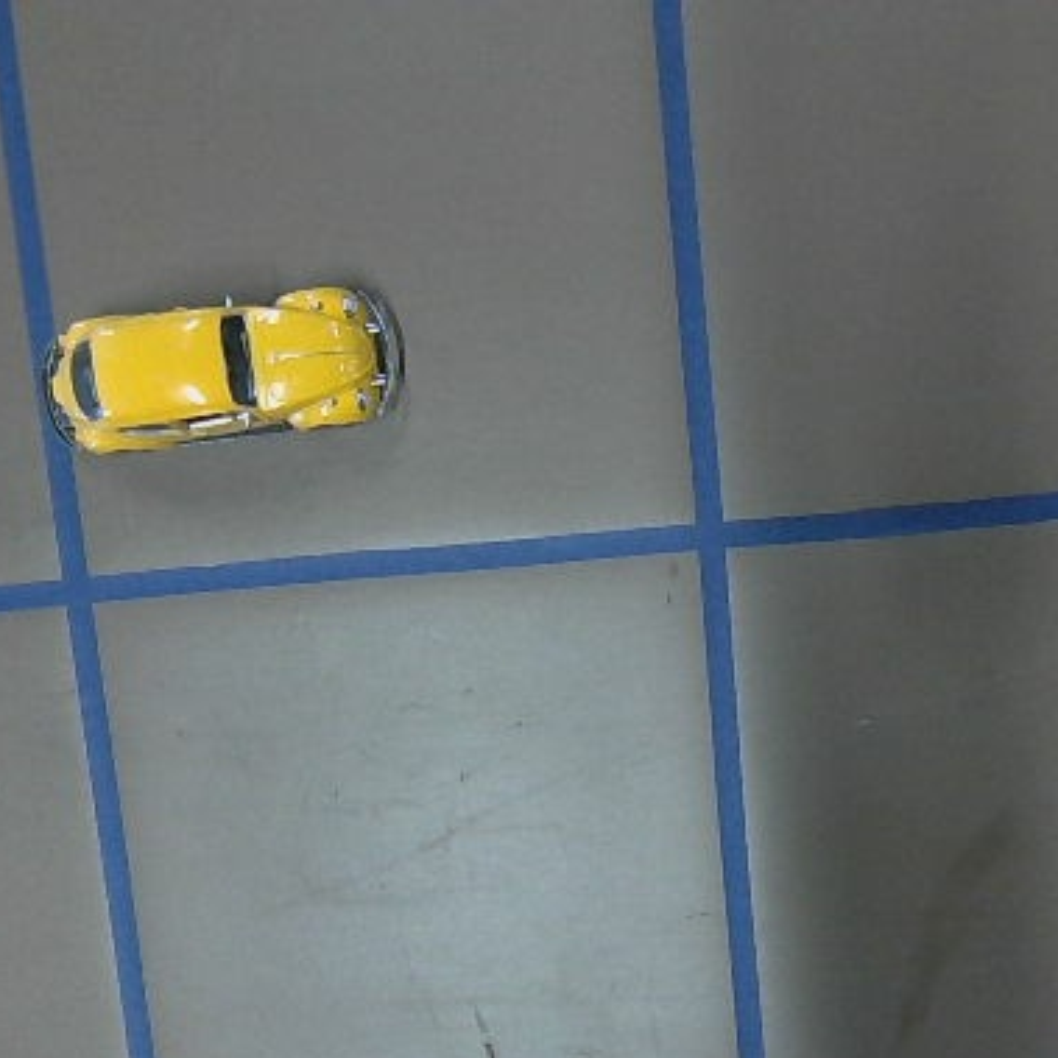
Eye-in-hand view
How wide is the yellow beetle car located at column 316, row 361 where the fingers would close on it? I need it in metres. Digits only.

0.042

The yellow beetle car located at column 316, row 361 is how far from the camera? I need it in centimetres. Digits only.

44.9

